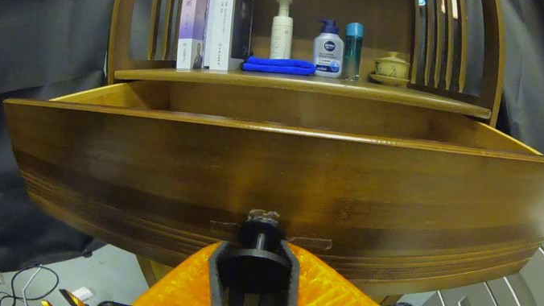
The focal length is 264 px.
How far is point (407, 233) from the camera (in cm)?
14.1
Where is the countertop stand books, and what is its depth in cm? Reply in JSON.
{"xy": [218, 11], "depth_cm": 42.2}
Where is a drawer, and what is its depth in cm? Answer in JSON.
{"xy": [295, 181], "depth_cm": 13.8}
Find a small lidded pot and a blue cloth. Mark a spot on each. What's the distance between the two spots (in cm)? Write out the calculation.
Small lidded pot: pixel (393, 68), depth ~ 49.8 cm
Blue cloth: pixel (278, 66), depth ~ 47.9 cm
Difference in the image plane ~ 25.3 cm
Depth difference = 49.8 - 47.9 = 1.9 cm
Total distance = sqrt(difference in the image plane**2 + depth difference**2) = sqrt(25.3**2 + 1.9**2) = 25.4 cm
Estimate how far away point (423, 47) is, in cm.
49.7
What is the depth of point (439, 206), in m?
0.132
